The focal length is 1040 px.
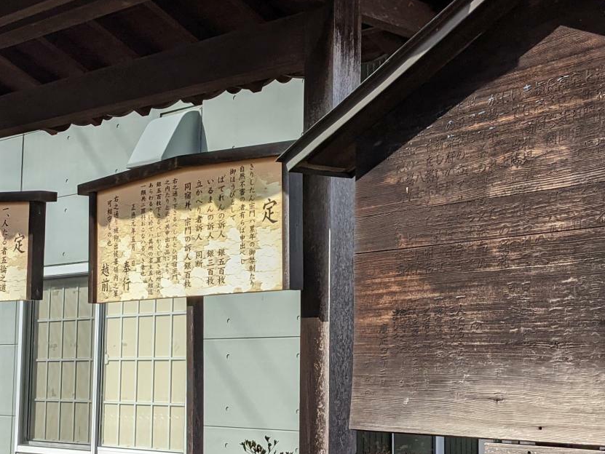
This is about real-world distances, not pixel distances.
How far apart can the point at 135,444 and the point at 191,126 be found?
8.31 feet

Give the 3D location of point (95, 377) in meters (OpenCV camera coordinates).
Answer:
(-1.68, 1.21, 8.28)

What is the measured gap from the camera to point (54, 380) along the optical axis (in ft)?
28.8

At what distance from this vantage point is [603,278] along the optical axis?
2.16 m

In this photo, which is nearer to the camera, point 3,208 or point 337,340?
point 337,340

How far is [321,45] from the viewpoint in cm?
352

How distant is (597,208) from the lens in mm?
2185

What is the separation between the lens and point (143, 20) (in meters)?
4.90

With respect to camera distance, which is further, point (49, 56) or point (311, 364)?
point (49, 56)

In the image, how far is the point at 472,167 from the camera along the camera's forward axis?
2441 millimetres

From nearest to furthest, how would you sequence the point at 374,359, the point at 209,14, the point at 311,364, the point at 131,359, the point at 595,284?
the point at 595,284 < the point at 374,359 < the point at 311,364 < the point at 209,14 < the point at 131,359

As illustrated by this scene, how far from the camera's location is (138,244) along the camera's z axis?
3.97 m

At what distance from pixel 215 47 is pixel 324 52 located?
0.60 metres

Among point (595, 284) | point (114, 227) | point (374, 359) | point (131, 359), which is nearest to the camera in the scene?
point (595, 284)

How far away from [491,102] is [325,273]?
1.09 meters

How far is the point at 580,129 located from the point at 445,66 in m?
0.43

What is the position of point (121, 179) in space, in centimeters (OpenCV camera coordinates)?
(-71, -19, 406)

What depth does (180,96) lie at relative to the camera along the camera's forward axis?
420cm

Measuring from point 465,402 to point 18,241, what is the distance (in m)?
2.74

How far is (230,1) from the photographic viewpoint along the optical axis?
15.2 ft

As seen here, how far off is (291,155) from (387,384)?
0.73m

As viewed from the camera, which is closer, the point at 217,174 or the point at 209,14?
the point at 217,174

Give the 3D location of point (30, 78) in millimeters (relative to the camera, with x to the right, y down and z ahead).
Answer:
(-1462, -796, 5547)
